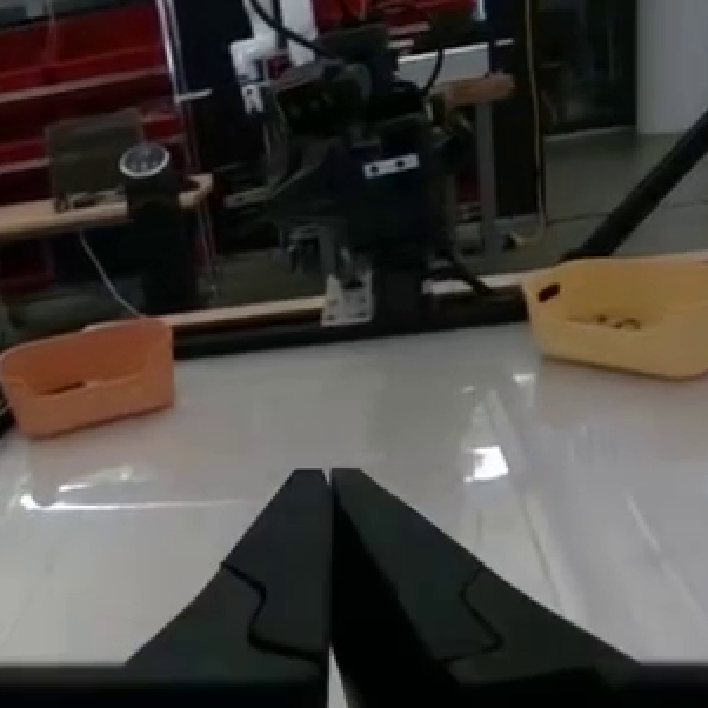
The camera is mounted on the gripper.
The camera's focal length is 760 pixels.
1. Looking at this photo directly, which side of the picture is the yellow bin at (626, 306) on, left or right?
right
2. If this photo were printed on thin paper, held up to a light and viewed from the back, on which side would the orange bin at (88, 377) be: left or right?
right
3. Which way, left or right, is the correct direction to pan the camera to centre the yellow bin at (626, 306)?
right
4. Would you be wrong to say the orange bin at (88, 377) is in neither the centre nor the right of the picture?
no
